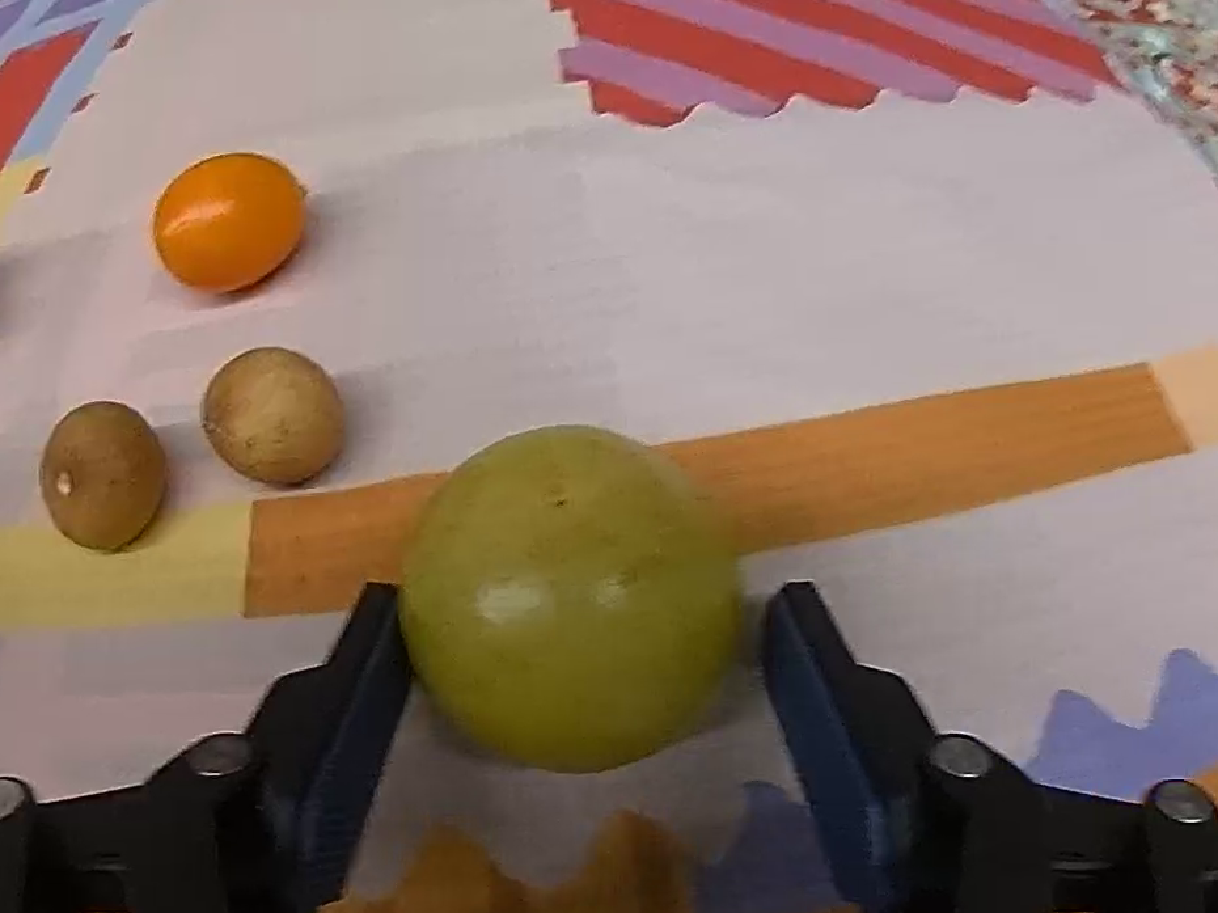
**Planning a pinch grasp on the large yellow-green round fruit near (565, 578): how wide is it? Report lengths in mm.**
roughly 45 millimeters

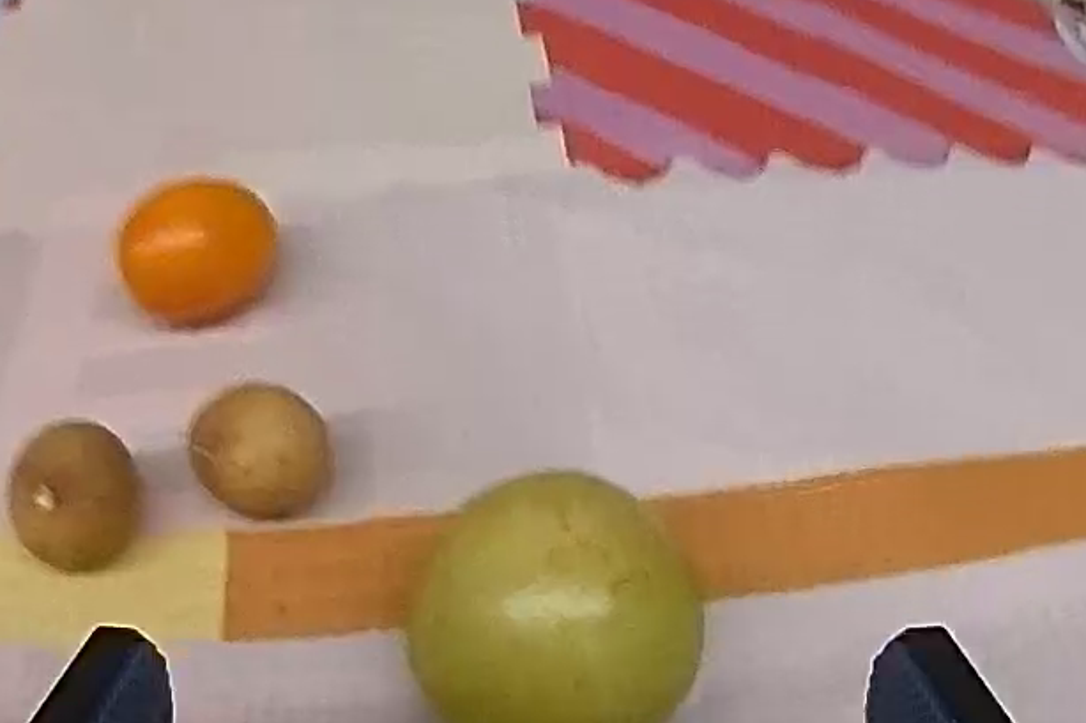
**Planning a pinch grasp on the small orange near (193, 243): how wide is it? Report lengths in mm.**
roughly 36 millimeters

